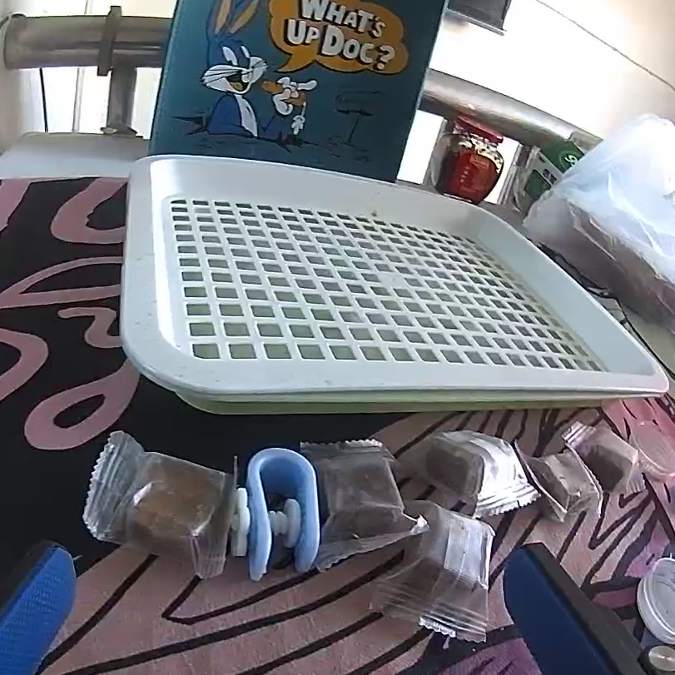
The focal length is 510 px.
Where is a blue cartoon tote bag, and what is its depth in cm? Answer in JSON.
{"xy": [309, 13], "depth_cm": 38.4}
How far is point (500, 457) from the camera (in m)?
0.177
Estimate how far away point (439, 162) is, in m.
0.566
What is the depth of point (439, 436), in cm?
19.1
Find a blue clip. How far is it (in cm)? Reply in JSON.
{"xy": [276, 472], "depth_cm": 16.7}
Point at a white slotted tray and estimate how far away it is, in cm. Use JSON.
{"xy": [276, 288], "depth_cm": 26.8}
